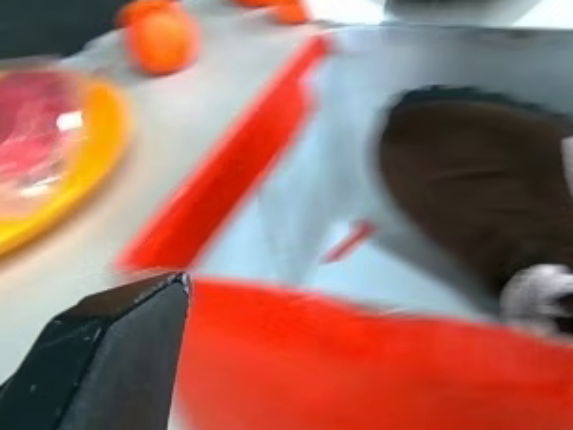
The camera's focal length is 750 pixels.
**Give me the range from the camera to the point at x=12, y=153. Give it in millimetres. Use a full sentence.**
In this image, the depth of the point at x=12, y=153 is roughly 363 millimetres.

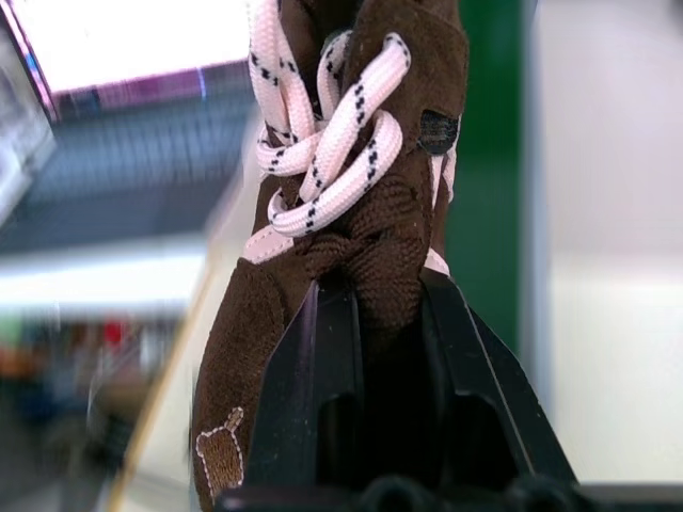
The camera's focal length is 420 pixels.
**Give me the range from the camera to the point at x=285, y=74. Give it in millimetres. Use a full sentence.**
In this image, the depth of the point at x=285, y=74 is roughly 77 millimetres.

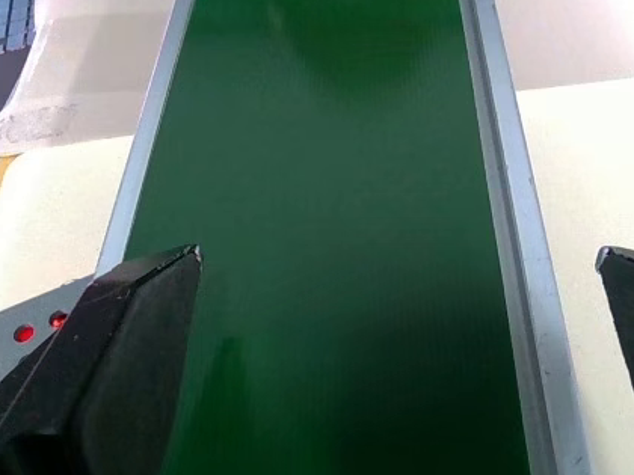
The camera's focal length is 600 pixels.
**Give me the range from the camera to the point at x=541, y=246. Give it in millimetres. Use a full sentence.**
In this image, the depth of the point at x=541, y=246 is roughly 143 millimetres.

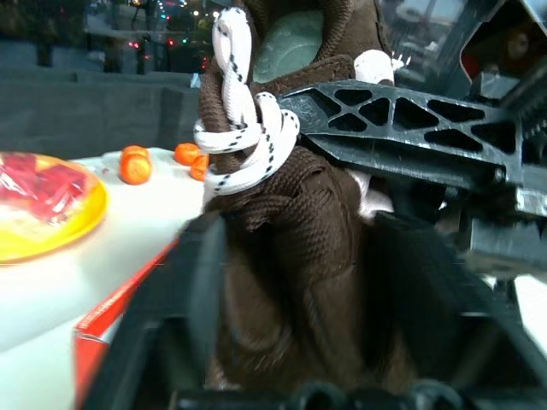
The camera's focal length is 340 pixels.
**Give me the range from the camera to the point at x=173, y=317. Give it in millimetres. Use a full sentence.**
In this image, the depth of the point at x=173, y=317 is roughly 61 millimetres.

